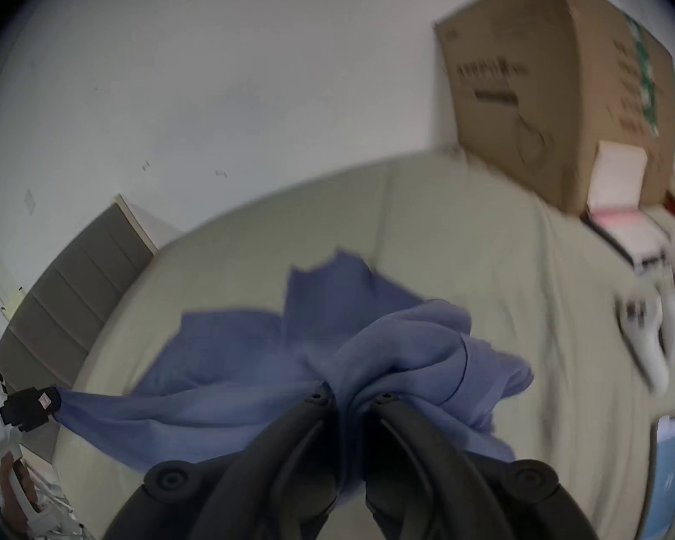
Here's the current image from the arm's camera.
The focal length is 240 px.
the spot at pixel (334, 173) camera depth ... 82.9 centimeters
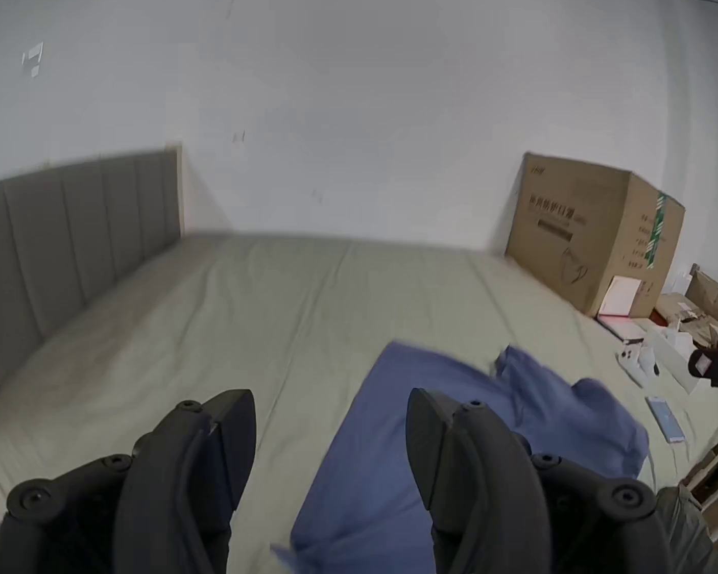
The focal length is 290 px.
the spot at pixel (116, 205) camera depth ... 59.0 centimeters
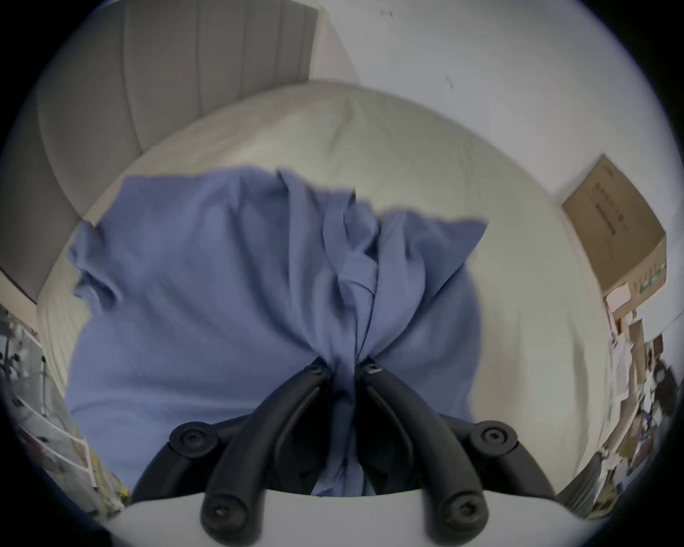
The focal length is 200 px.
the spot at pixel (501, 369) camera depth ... 12.9 centimeters
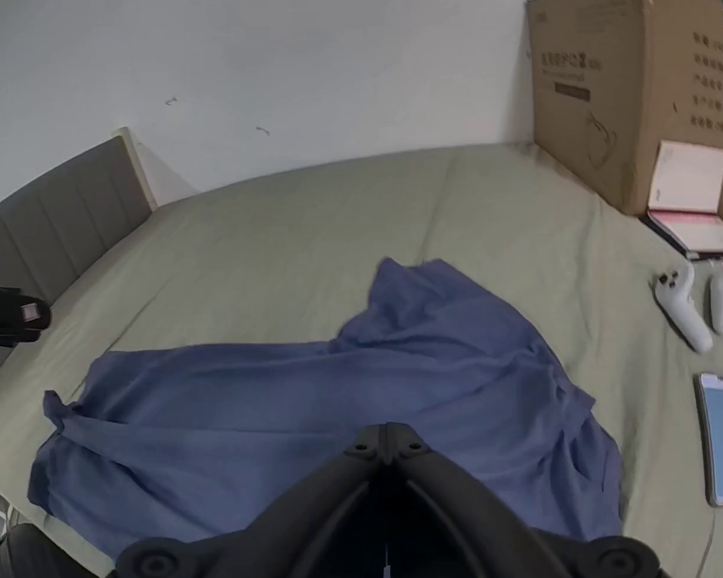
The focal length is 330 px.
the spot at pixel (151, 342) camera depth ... 45.8 centimeters
